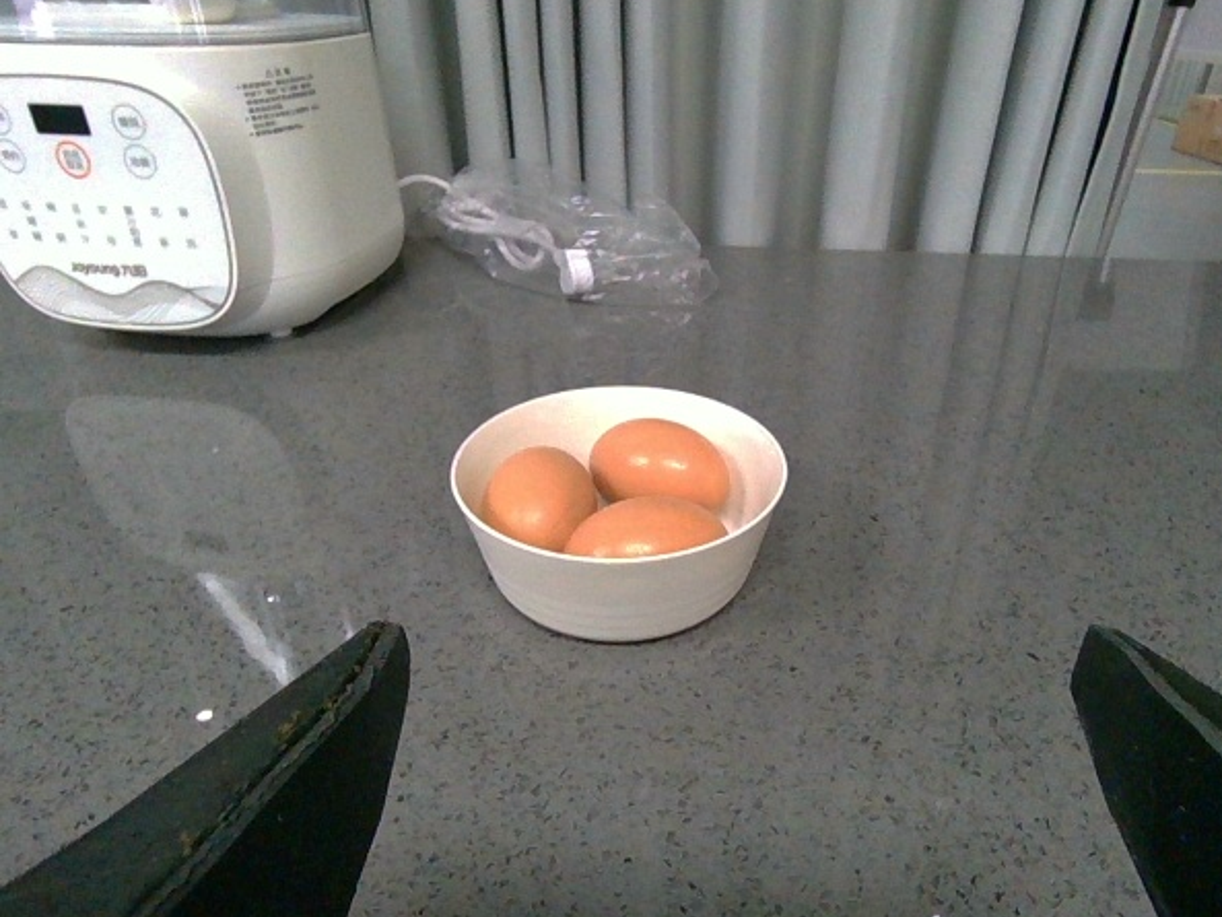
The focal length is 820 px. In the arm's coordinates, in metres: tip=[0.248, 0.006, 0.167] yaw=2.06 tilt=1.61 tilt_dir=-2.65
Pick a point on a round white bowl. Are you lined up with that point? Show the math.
Round white bowl: pixel (621, 571)
Going straight down, the gripper lands: below the image
Gap right in the image ≈ -0.022 m
Gap up in the image ≈ 0.126 m
Image right, in the arm's axes = (cos(yaw), sin(yaw)) = (cos(2.06), sin(2.06)) = (-0.470, 0.883)
Image up, in the arm's axes = (-sin(yaw), cos(yaw)) = (-0.883, -0.470)
Move = gap right * image right + gap up * image up = -0.022 * (-0.470, 0.883) + 0.126 * (-0.883, -0.470) = (-0.101, -0.079) m
New position = tip + move = (0.248, 0.006) + (-0.101, -0.079) = (0.147, -0.073) m
Distance to move = sqrt((-0.101)^2 + (-0.079)^2) = 0.128 m
Lined up (within 0.02 m)? 0.128 >= 0.02, so no
